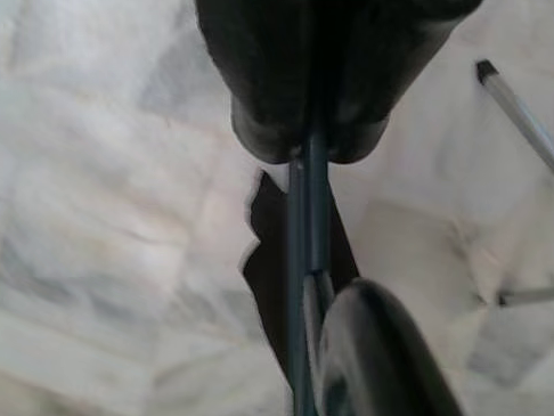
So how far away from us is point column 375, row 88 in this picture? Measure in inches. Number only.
2.6
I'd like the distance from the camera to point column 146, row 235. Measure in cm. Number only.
74.5
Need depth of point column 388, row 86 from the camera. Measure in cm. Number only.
6.7
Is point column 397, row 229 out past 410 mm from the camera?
Yes.
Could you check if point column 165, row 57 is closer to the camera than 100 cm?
Yes.
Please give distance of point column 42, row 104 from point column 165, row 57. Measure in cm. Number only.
18.7
